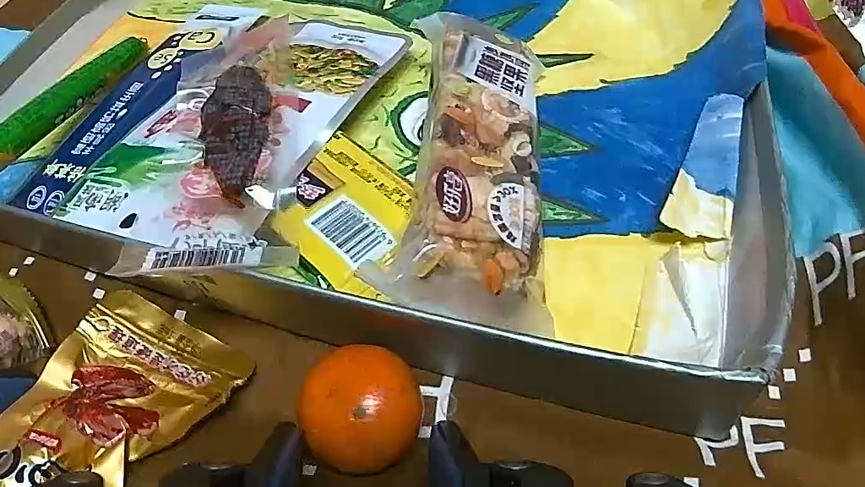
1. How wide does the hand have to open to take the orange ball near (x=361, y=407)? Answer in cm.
Around 3.0 centimetres
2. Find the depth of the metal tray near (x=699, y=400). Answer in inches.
Around 5.5 inches
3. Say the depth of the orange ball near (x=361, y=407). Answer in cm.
Around 14.2 centimetres
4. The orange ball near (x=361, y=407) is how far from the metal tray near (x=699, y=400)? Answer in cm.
Around 8.3 centimetres
